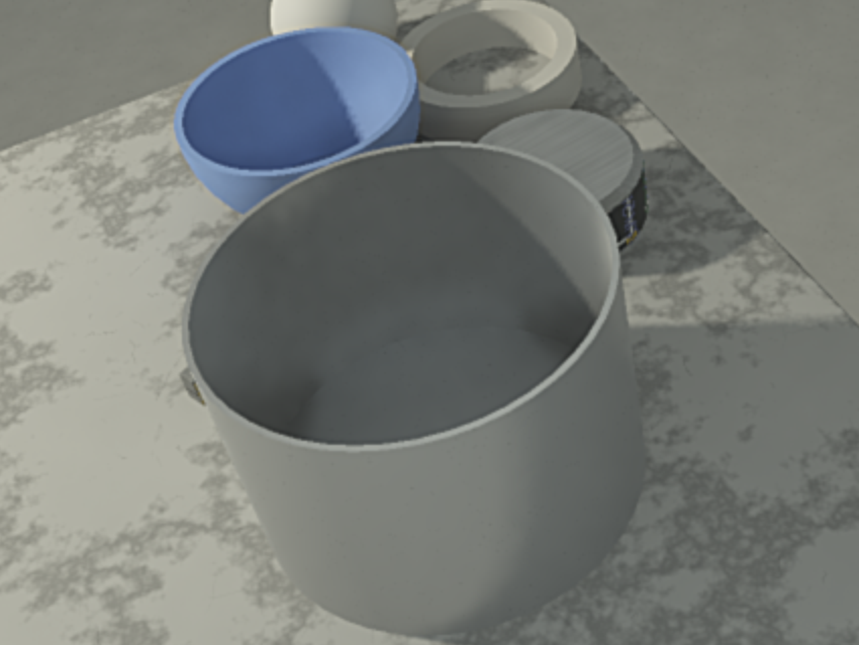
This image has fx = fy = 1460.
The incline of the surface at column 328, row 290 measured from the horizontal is 90°.
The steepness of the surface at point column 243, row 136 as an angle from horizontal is 57°.
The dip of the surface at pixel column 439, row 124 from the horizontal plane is 90°.
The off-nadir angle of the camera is 47°.
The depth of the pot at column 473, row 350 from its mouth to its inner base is 9.9 cm.
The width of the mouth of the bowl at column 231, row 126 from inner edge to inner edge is 10.7 cm.
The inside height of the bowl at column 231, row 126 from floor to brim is 5.5 cm.
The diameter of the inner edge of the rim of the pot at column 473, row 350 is 15.0 cm.
